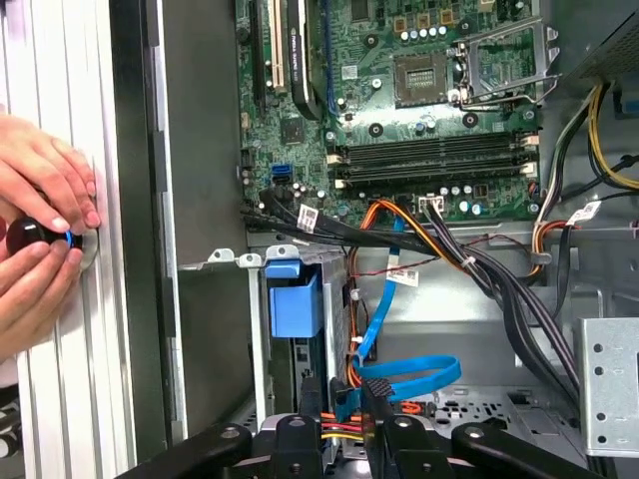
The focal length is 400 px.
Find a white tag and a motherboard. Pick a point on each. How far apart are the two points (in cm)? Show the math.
White tag: pixel (307, 219), depth ≈ 27.2 cm
Motherboard: pixel (395, 100), depth ≈ 32.5 cm
Gap in the image plane ≈ 12.4 cm
Depth gap = 32.5 - 27.2 = 5.3 cm
Distance = √(gap in the image plane² + depth gap²) = √(12.4² + 5.3²) = 13.5 cm
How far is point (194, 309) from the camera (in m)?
0.262
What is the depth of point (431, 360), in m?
0.222
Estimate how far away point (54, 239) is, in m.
0.372
